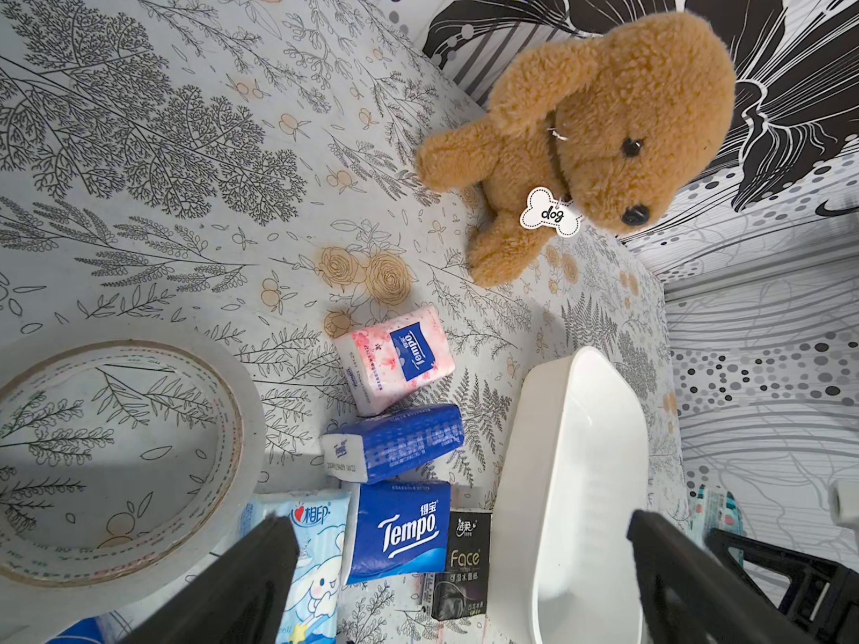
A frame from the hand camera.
Depth aside, aligning with the black packet at column 454, row 588 needs a move of 0.0cm to the left and 17.2cm down.
Measured at the fingertips, my distance to the pink packet at column 397, row 356 is 15.4cm.
The side of the gripper that the translucent tape roll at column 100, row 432 is on is the left.
Moving straight along its axis, the tool tip reaches the level of the translucent tape roll after 6.2cm.
Along the gripper's pointing direction, the black packet at column 454, row 588 lies ahead of the fingertips by 8.1cm.
